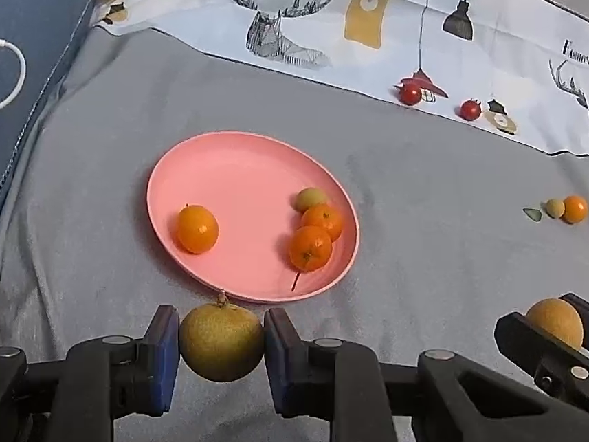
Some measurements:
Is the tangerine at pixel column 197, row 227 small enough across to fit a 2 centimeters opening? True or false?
false
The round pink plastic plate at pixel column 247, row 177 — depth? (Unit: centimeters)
51.2 centimeters
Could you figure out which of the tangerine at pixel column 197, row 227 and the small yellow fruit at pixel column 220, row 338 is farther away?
the tangerine
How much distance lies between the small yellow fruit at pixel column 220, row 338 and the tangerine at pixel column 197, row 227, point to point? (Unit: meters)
0.297 meters
